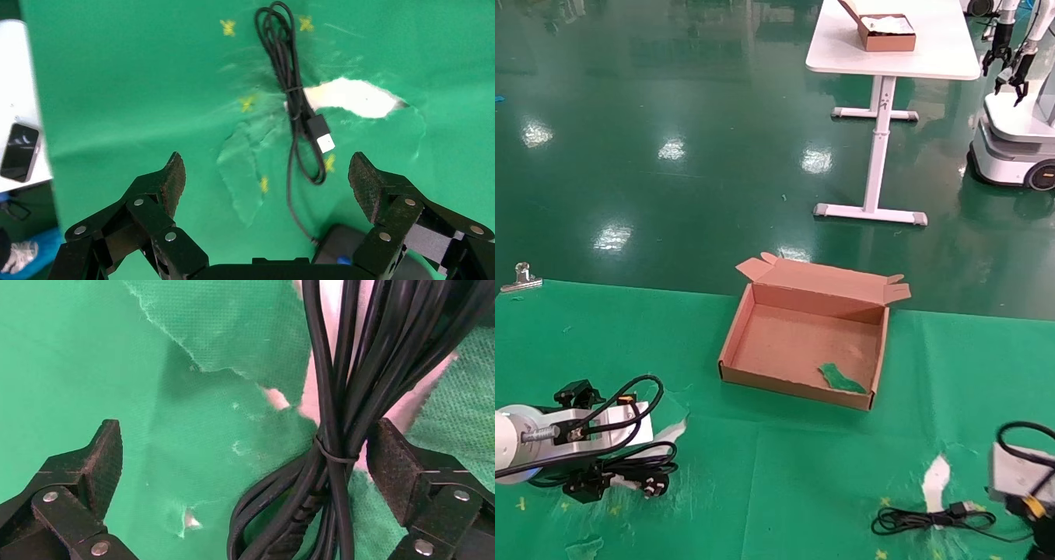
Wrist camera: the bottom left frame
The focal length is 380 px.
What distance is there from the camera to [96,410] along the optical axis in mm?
231

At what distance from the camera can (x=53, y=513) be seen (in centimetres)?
9.6

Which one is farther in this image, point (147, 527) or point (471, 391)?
point (147, 527)

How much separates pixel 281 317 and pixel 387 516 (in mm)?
101

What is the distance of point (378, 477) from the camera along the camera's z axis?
0.498 feet

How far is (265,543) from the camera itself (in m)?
0.177

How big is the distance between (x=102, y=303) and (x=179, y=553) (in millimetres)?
156

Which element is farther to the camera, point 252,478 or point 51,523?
point 252,478

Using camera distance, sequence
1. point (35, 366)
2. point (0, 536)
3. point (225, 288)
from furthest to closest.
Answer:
point (35, 366), point (225, 288), point (0, 536)

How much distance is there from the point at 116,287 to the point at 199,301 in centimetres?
5.5

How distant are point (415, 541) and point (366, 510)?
0.093 metres

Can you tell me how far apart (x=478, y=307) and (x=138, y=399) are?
165 mm

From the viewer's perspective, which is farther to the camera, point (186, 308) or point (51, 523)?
point (186, 308)

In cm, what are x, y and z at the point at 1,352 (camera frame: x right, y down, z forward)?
(-16.9, -4.7, 24.9)

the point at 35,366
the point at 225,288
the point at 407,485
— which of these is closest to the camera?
the point at 407,485

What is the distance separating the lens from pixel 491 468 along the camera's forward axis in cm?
15.5

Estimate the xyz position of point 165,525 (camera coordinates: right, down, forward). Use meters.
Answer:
(-0.051, 0.065, 0.235)

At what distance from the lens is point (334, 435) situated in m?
0.148

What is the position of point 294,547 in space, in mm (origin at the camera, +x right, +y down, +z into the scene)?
(21, 59, 182)

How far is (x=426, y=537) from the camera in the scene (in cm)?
9.1

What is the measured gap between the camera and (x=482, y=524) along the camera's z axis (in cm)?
10.6

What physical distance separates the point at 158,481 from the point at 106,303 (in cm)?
10.6

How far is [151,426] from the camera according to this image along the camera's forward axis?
0.714ft
